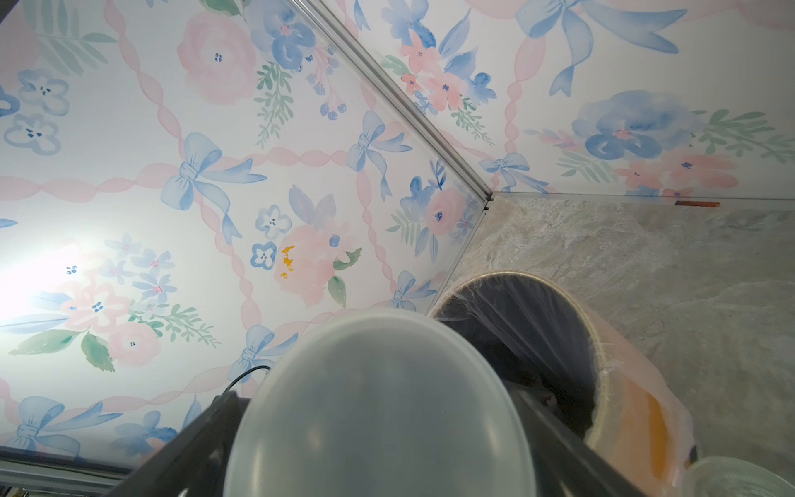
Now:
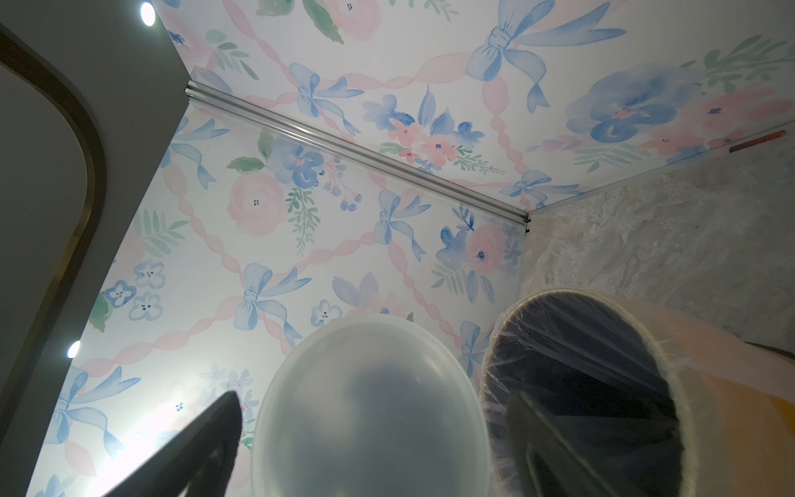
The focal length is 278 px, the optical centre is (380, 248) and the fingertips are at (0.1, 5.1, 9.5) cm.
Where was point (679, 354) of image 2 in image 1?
[615, 357]
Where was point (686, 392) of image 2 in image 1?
[610, 386]
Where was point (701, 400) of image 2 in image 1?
[617, 395]
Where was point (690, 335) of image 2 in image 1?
[620, 344]
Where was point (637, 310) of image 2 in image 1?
[588, 312]
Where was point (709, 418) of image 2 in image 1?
[618, 409]
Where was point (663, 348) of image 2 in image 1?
[603, 349]
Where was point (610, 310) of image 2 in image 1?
[567, 305]
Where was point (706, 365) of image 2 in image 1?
[628, 370]
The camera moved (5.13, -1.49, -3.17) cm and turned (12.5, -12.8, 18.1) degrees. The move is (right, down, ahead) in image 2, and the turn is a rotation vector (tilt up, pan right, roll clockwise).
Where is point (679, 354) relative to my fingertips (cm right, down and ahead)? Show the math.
In image 1: (615, 357)
Lens distortion: small
With the camera's turn undone = (615, 357) rotated by (-12.5, 12.8, -18.1) degrees = (833, 352)
Parallax in x = 833 - 679 = 154 px
Pixels from centre = 833 - 380 = 453 px
Depth = (focal length * move right - pixels from centre * move ahead) / parallax = (278 * 5.13 - 453 * (-3.17)) / 154 = (1426.14 - (-1436.01)) / 154 = 2862.15 / 154 = 18.6 cm
Right of the camera: about 20.1 cm
Down from the camera: about 6.6 cm
From the fingertips = (right, down, depth) - fingertips = (20.1, 6.6, 18.6) - (0.1, 5.1, 9.5) = (20.0, 1.5, 9.1) cm
Would the fingertips close on that exact spot? no
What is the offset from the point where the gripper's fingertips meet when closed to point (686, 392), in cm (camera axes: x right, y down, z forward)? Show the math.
In image 1: (610, 386)
Lens distortion: small
With the camera's turn undone = (610, 386) rotated by (-12.5, 12.8, -18.1) degrees = (853, 397)
Parallax in x = 853 - 686 = 167 px
Pixels from centre = 853 - 380 = 473 px
Depth = (focal length * move right - pixels from centre * move ahead) / parallax = (278 * 5.13 - 473 * (-3.17)) / 167 = (1426.14 - (-1499.41)) / 167 = 2925.55 / 167 = 17.5 cm
Right of the camera: about 19.3 cm
Down from the camera: about 8.4 cm
From the fingertips = (right, down, depth) - fingertips = (19.3, 8.4, 17.5) - (0.1, 5.1, 9.5) = (19.2, 3.3, 8.0) cm
Would the fingertips close on that exact spot? no
